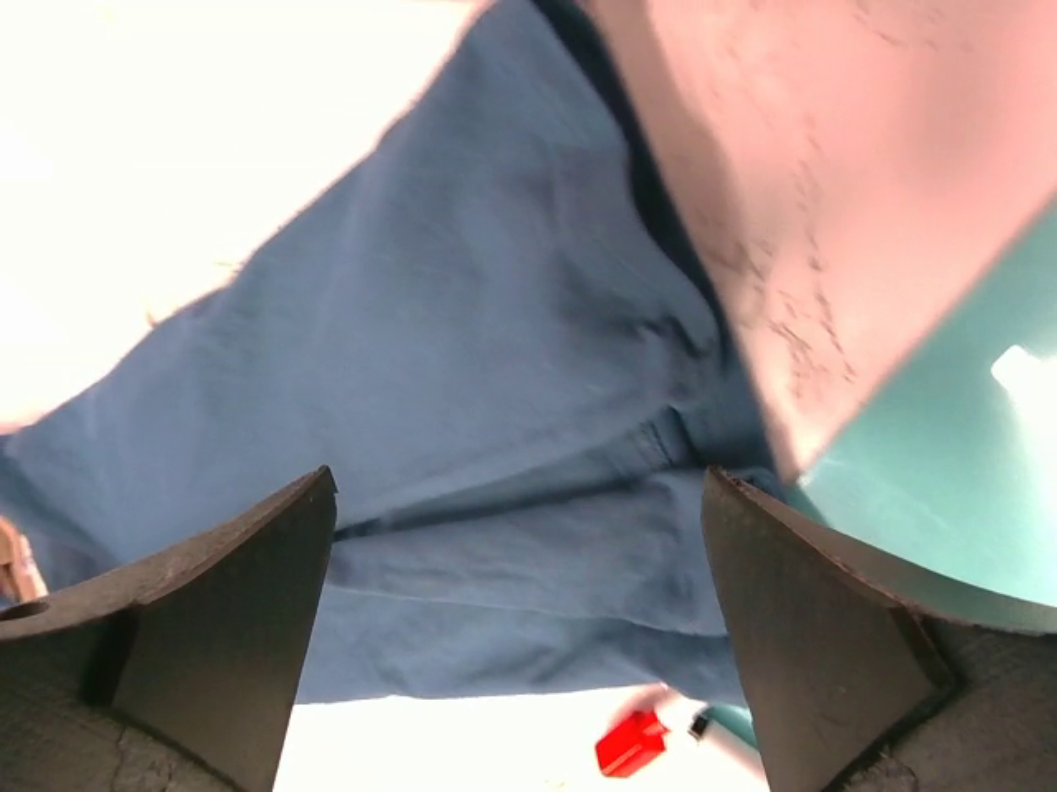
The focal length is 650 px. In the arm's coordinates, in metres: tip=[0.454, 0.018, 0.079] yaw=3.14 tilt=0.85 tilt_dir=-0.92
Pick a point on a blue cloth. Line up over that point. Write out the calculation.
Blue cloth: pixel (468, 334)
Where the gripper would land: (616, 435)
Error right in the image ≈ -0.055 m
Error up in the image ≈ 0.026 m
Image right, in the arm's axes = (cos(yaw), sin(yaw)) = (cos(3.14), sin(3.14)) = (-1.000, 0.002)
Image up, in the arm's axes = (-sin(yaw), cos(yaw)) = (-0.002, -1.000)
Move = error right · image right + error up · image up = -0.055 · (-1.000, 0.002) + 0.026 · (-0.002, -1.000) = (0.055, -0.026) m
New position = tip + move = (0.454, 0.018) + (0.055, -0.026) = (0.509, -0.008) m
Length of the move = √(0.055² + (-0.026)²) = 0.061 m
Lined up before the move (within 0.02 m)? 0.061 ≥ 0.02, so no
